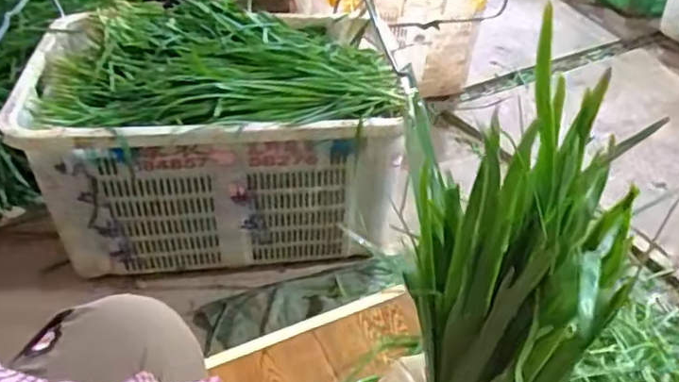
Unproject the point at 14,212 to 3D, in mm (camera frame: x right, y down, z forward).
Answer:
(-659, 43, 1340)

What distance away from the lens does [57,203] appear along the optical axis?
3.519ft

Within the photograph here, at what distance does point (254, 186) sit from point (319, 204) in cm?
12.3

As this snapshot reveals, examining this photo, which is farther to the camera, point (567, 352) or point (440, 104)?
point (440, 104)

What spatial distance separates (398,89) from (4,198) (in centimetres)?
87.1

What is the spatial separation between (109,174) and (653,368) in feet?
2.969

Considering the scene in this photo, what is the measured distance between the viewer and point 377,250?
1.228 m

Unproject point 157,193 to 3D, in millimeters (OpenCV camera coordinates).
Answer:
(-303, 4, 1081)

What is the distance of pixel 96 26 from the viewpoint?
120.2 centimetres

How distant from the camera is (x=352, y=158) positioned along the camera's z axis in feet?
3.533

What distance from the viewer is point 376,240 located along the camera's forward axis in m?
1.212

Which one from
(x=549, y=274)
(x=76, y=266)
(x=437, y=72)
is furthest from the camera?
(x=437, y=72)

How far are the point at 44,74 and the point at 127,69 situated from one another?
0.133 m

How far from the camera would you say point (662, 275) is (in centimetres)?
125.3

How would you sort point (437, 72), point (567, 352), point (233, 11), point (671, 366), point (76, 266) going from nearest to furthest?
point (567, 352), point (671, 366), point (76, 266), point (233, 11), point (437, 72)

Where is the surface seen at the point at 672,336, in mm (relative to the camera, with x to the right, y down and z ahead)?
(623, 271, 1106)

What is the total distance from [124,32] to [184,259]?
43.3 cm

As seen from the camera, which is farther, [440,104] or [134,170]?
[440,104]

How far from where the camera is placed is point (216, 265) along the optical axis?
1.222 m

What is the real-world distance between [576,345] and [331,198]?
82.5 cm

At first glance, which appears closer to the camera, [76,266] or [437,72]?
[76,266]

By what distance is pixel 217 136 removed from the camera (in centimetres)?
99.8

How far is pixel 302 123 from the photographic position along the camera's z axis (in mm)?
1022
